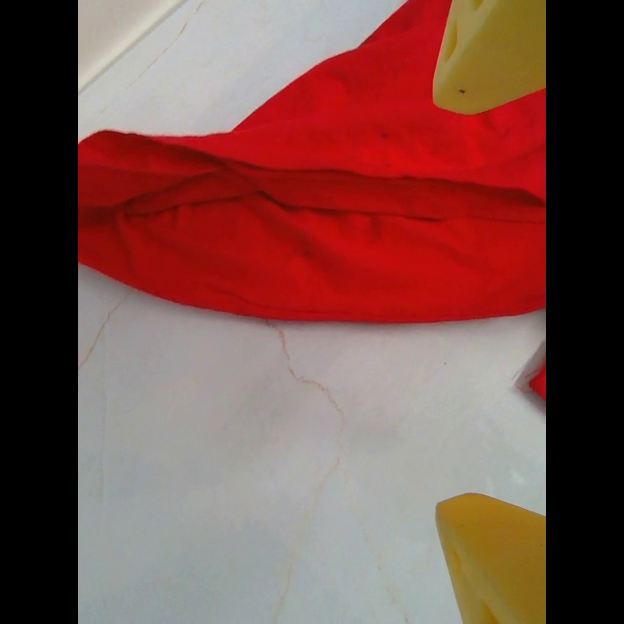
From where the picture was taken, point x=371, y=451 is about 180mm away.
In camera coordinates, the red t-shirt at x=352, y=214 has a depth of 225mm.
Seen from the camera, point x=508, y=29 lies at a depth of 68mm.
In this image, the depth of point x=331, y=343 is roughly 201mm.
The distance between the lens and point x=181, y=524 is 180mm.
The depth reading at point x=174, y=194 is 238mm.
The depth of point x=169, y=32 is 311mm.
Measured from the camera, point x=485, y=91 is 86mm away.
